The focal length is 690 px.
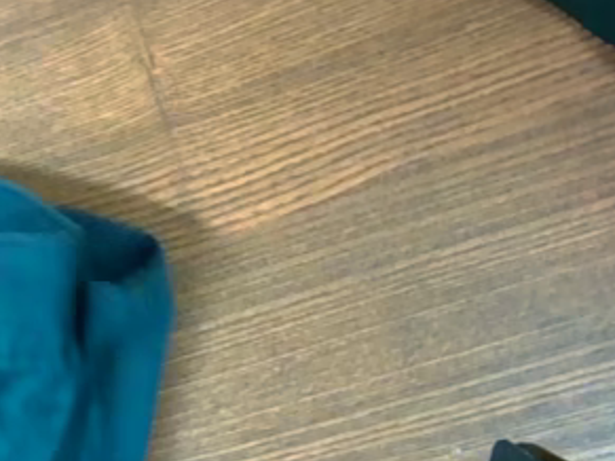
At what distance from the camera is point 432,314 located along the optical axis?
0.24 metres

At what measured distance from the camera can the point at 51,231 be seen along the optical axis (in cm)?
23.4

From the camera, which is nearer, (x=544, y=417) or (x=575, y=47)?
(x=544, y=417)

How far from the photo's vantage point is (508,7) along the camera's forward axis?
0.866 ft

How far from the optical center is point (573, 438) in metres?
0.24

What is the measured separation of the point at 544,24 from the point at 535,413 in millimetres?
135

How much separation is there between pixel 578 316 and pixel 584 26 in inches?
3.99

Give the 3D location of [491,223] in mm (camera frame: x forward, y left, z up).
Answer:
(250, -61, 3)

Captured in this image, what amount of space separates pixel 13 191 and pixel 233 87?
0.09m

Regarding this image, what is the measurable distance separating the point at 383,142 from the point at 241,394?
0.10m

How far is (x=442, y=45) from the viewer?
0.26 meters

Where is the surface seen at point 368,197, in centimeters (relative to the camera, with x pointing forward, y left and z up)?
(25.0, -2.0, 1.2)

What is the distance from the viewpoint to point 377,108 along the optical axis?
0.26 meters

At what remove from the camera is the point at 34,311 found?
230mm

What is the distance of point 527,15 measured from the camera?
263 millimetres

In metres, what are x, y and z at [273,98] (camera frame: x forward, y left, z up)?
(0.255, 0.013, 0.049)

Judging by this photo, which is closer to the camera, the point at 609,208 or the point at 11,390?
the point at 11,390

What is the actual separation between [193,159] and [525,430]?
14.3 centimetres

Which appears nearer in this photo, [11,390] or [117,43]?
[11,390]

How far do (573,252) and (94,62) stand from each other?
184mm

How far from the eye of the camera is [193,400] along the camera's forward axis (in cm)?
23.6
